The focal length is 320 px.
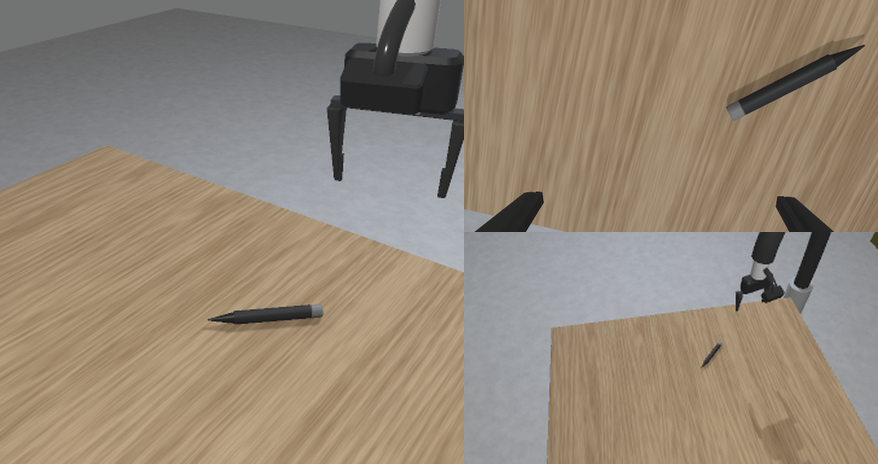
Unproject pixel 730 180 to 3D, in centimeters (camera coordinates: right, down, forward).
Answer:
(5.8, 6.4, 31.4)

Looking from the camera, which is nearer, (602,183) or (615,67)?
(615,67)

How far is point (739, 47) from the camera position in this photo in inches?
10.70

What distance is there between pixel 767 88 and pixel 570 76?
6.72 inches

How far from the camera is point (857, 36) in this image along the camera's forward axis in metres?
0.27

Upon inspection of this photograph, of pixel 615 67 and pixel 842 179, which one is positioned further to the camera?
pixel 842 179

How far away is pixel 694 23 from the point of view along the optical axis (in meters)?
0.27

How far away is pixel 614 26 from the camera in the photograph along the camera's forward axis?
0.873ft

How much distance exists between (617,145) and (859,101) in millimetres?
224

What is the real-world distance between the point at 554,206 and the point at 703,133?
169mm

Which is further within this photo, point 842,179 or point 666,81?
point 842,179

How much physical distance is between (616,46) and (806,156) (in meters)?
0.20

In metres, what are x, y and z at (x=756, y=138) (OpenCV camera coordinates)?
(0.080, 0.021, 0.300)

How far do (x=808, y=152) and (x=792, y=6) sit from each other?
135mm

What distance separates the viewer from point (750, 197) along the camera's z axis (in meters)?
0.32

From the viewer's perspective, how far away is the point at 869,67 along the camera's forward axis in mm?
278

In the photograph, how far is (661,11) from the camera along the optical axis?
262 millimetres

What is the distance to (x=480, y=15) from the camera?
263 mm

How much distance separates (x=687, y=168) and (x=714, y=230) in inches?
3.07

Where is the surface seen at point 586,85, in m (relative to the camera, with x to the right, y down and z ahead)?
(-0.075, -0.027, 0.282)

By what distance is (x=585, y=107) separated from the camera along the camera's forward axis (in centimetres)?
28.9
